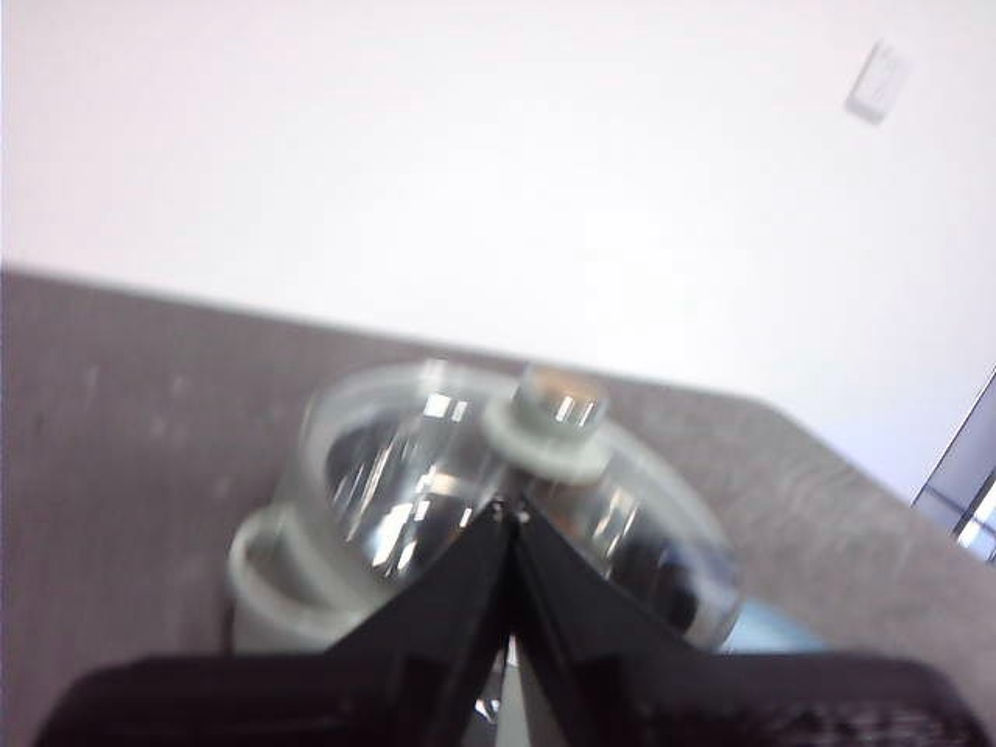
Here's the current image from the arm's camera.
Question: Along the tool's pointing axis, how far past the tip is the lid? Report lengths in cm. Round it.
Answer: 24

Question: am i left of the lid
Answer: No.

